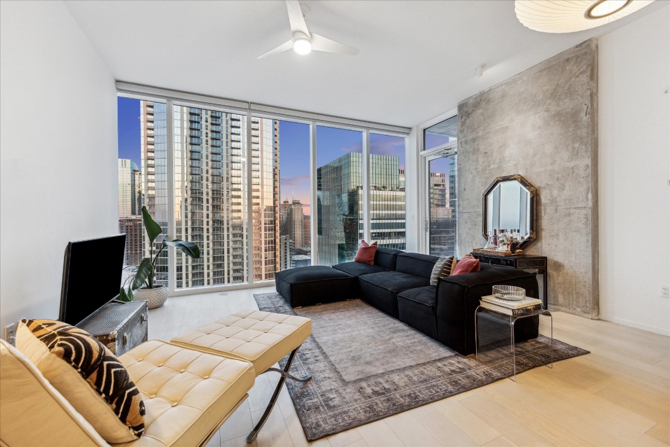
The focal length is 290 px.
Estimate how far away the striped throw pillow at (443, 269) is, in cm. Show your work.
Opposite edges: (449, 256), (434, 286)
Real span ≈ 34.0 cm
Span in the image = sqrt((449 - 434)^2 + (286 - 256)^2) = 34 px
Distance from the camera = focal length * real span / span in the image = 290 * 34.0 / 34 = 290.0 cm
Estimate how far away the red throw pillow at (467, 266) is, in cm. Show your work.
Opposite edges: (451, 271), (480, 266)
Real span ≈ 27.3 cm
Span in the image = sqrt((480 - 451)^2 + (271 - 266)^2) = 29 px
Distance from the camera = focal length * real span / span in the image = 290 * 27.3 / 29 = 273.0 cm
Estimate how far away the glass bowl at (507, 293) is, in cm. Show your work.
Opposite edges: (492, 291), (525, 294)
Real span ≈ 25.6 cm
Span in the image = sqrt((525 - 492)^2 + (294 - 291)^2) = 33 px
Distance from the camera = focal length * real span / span in the image = 290 * 25.6 / 33 = 225.0 cm
